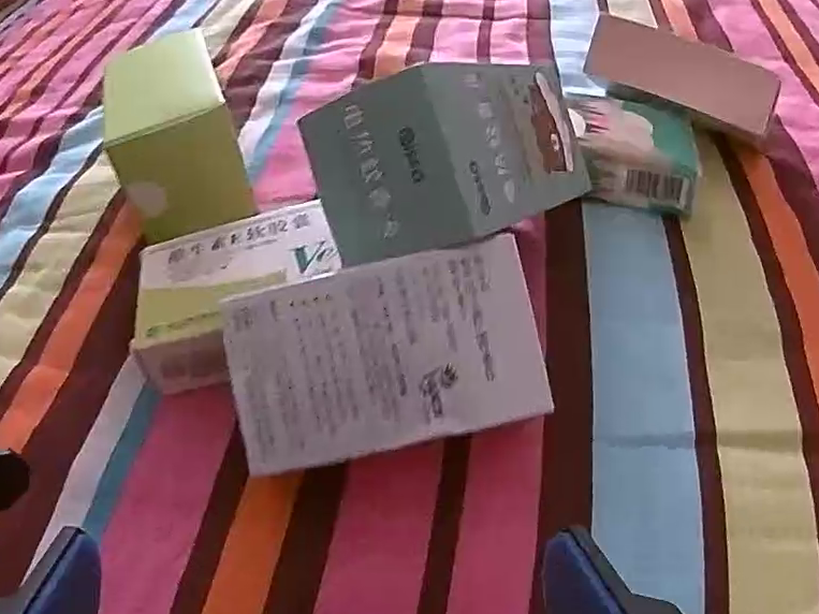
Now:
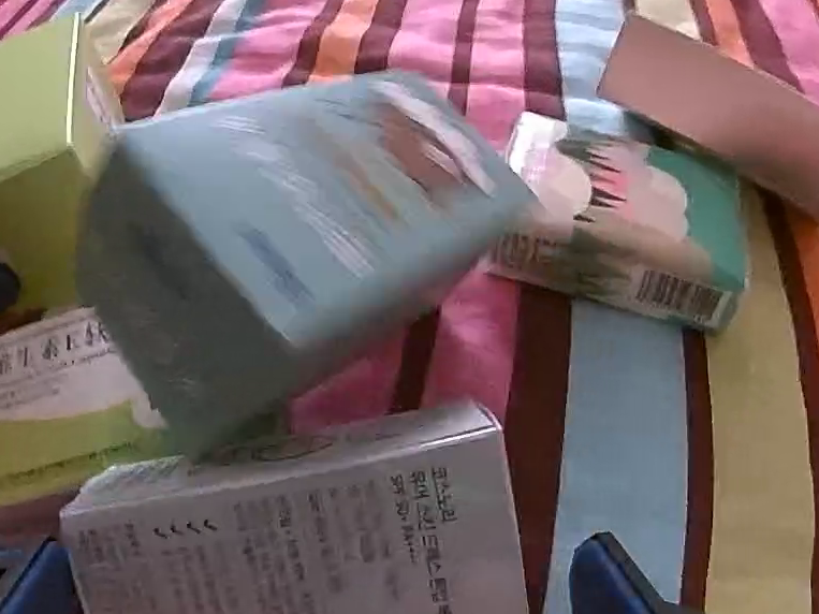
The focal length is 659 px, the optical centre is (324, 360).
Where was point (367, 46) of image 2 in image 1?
[410, 61]
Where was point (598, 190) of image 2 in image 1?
[589, 124]
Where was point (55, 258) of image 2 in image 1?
[202, 189]
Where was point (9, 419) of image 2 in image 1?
[183, 286]
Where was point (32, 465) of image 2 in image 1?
[205, 311]
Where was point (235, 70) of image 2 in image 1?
[311, 81]
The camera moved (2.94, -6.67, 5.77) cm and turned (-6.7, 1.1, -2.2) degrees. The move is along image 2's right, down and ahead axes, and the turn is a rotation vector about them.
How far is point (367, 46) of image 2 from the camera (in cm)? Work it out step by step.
In image 1: (410, 61)
Lens distortion: too large to triangulate
Depth by eye ≈ 24.6 cm
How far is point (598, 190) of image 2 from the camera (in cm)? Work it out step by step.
In image 1: (589, 124)
Lens distortion: too large to triangulate
Depth by eye ≈ 15.5 cm
